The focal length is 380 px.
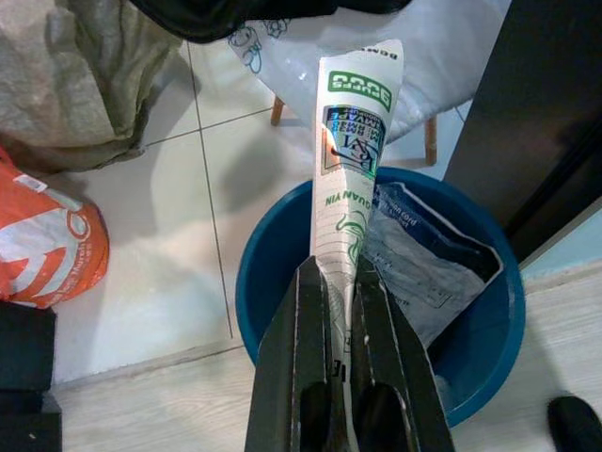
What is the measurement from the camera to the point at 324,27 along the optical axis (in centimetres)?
50.4

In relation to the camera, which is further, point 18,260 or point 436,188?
point 18,260

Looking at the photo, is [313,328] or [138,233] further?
[138,233]

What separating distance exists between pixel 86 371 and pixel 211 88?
0.709 m

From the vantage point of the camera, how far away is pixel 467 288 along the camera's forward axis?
0.470 metres

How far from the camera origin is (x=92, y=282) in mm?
800

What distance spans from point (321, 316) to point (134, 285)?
0.808m

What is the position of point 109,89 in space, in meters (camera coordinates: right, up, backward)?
(-0.416, 0.289, -0.827)

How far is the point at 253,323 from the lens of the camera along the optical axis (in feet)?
1.354

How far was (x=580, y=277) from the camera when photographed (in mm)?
648

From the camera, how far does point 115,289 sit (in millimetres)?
800

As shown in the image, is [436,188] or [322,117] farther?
[436,188]

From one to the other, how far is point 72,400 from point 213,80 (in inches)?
31.09

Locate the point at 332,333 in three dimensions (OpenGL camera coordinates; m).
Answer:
(0.007, -0.024, -0.085)

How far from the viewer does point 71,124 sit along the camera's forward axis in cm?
68.5

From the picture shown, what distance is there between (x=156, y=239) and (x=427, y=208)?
60.4 cm

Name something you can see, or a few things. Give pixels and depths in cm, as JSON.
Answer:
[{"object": "blue bin", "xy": [489, 310], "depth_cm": 43.3}, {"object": "folded white paper wrapper", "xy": [355, 141], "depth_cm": 11.6}]

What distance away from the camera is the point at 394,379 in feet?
0.215
